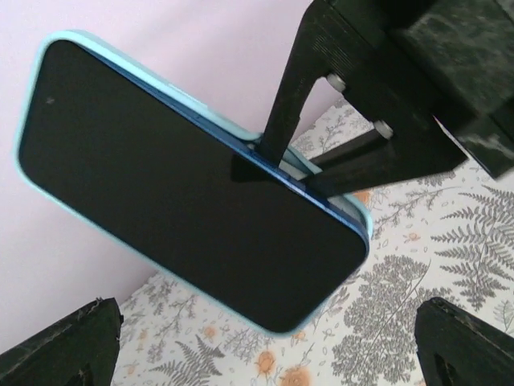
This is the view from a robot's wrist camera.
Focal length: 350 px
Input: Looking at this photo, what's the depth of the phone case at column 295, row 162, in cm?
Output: 14.3 cm
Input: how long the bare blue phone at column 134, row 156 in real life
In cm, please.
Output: 14.9 cm
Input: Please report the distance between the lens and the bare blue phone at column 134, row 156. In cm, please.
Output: 14.1 cm
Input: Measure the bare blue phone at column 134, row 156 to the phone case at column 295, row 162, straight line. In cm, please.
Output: 6.5 cm
